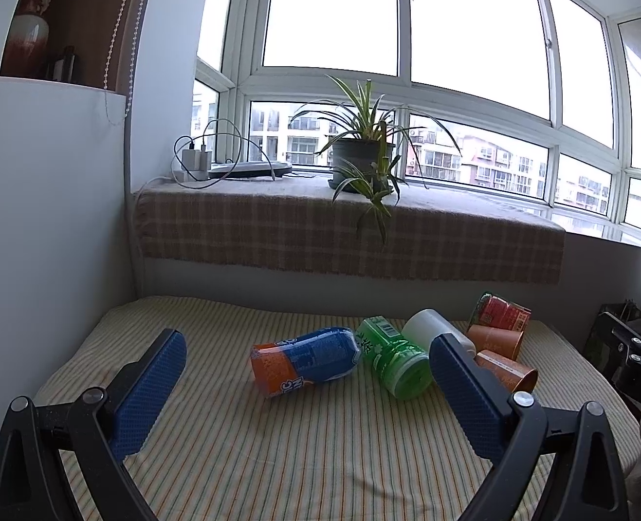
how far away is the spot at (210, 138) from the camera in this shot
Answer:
1078 mm.
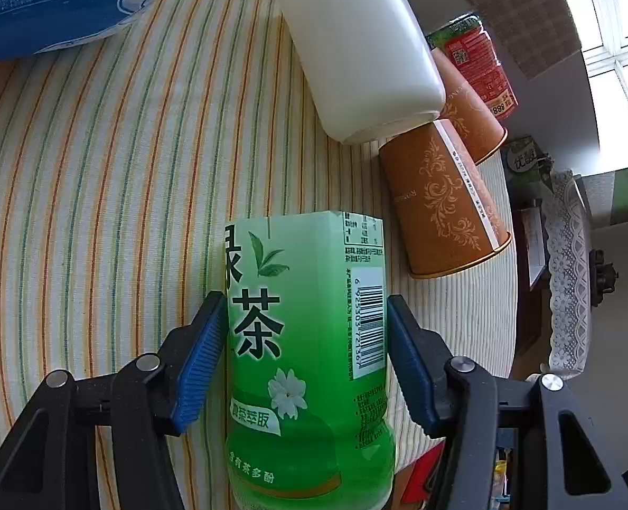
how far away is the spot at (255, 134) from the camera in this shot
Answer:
148 mm.
